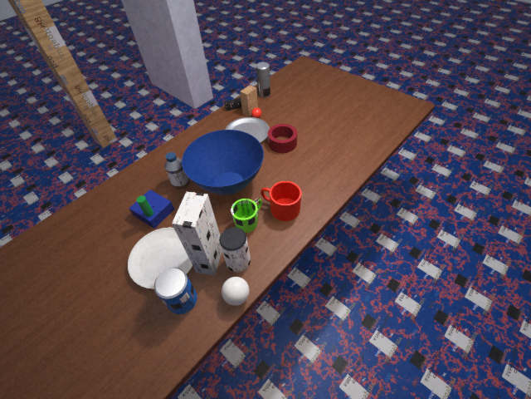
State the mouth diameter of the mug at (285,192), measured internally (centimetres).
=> 8.1
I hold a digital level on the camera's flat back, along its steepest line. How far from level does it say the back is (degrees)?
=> 39
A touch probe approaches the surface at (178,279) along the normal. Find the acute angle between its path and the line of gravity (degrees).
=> 0
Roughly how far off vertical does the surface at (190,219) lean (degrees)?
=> 90
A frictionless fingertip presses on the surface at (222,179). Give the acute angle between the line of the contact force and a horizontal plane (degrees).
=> 89
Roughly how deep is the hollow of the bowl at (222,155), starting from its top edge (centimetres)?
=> 12.2
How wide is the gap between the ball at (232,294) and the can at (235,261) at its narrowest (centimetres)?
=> 2.9
